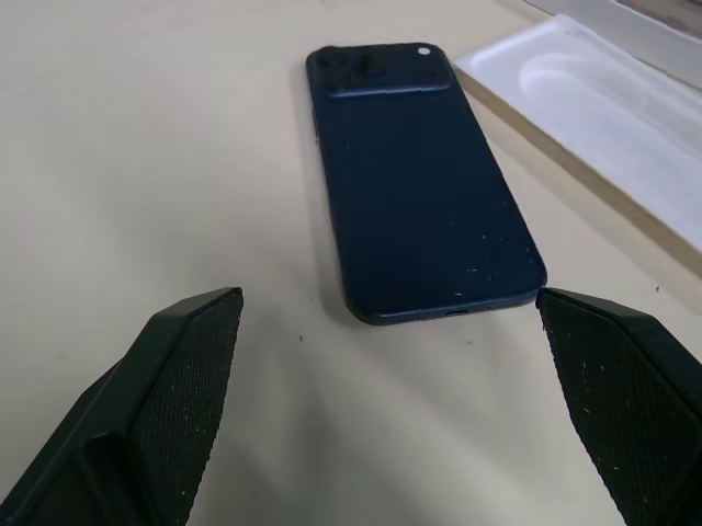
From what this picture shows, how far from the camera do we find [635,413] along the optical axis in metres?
0.068

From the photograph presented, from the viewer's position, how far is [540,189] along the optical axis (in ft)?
0.618

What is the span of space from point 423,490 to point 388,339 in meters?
0.046

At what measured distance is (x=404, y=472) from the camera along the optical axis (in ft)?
0.396

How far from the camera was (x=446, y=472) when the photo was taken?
121mm

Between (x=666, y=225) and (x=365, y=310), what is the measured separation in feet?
0.451

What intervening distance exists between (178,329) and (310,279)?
86 mm

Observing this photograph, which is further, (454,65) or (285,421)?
(454,65)

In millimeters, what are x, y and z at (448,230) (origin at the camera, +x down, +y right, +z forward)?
(-12, 35, 157)

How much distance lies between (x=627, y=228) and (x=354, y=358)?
0.129 meters

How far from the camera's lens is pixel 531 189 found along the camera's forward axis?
0.188 metres

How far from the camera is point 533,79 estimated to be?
229 mm

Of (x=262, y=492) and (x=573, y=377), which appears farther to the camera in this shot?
(x=262, y=492)

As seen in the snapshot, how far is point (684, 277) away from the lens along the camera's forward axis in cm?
16.7

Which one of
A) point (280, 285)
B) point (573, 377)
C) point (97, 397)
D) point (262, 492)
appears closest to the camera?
point (97, 397)

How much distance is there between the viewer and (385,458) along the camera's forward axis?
12.3 cm

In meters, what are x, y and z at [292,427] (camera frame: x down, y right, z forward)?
(0.048, -0.017, 0.125)

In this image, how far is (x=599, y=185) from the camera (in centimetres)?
19.0

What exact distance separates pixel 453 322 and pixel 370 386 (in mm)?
37

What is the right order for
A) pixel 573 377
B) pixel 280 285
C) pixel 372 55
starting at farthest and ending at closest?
pixel 372 55, pixel 280 285, pixel 573 377

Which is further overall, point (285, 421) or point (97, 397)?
point (285, 421)

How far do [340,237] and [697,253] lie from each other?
0.473 ft

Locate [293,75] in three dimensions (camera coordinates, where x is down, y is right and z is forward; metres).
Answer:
(-0.098, -0.030, 0.223)
